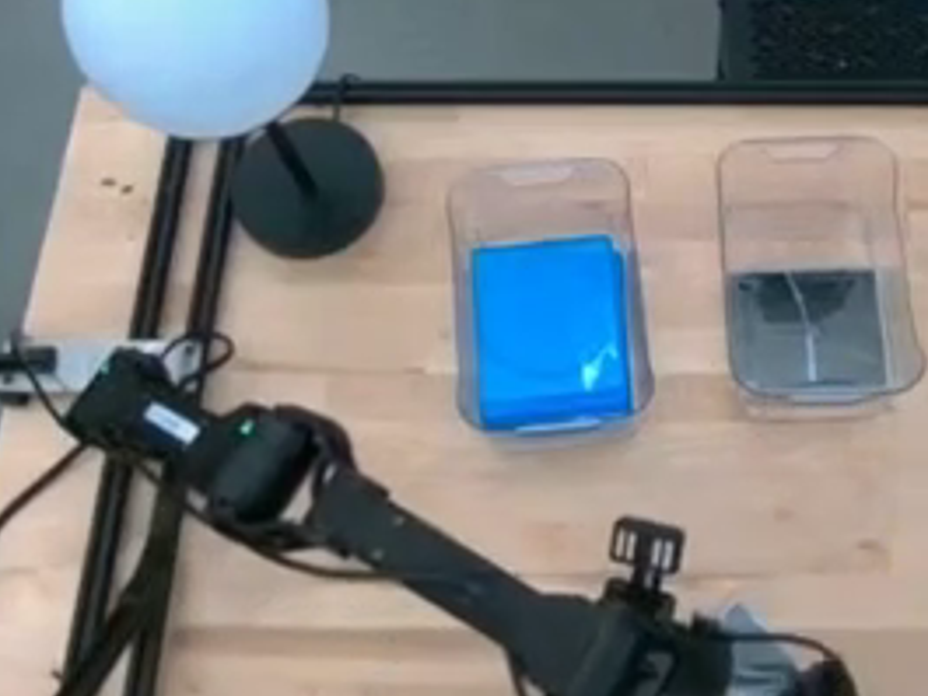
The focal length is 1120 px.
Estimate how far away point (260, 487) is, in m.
0.716
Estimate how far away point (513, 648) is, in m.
0.688
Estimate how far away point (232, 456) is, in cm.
72.1
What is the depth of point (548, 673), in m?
0.685
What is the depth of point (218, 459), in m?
0.729
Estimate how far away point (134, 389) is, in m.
0.885
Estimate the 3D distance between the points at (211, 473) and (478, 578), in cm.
18.8
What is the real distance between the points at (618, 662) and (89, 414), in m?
0.485
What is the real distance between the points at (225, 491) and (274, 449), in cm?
3.9
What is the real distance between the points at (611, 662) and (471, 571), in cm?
10.4
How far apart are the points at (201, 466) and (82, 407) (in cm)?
22.6
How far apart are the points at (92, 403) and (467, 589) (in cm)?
40.2
